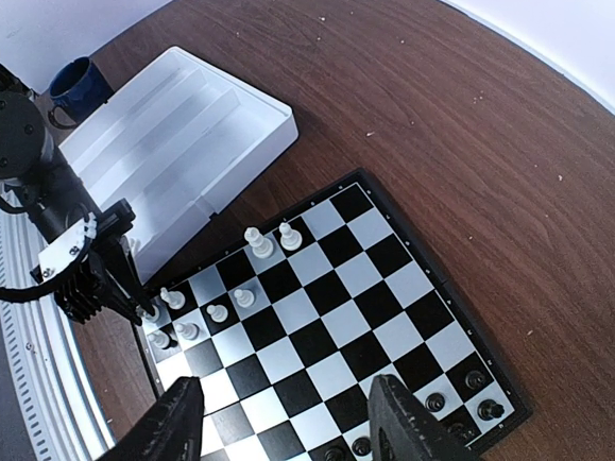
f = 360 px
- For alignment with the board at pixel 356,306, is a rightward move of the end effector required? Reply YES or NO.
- YES
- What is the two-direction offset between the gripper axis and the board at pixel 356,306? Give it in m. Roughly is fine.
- Right 0.06 m, then down 0.11 m
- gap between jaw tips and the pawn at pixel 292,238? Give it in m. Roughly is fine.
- Approximately 0.23 m
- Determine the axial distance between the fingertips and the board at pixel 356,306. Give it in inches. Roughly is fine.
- Approximately 7 in
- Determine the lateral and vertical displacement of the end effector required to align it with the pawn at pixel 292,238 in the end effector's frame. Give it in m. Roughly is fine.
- Right 0.01 m, then down 0.07 m
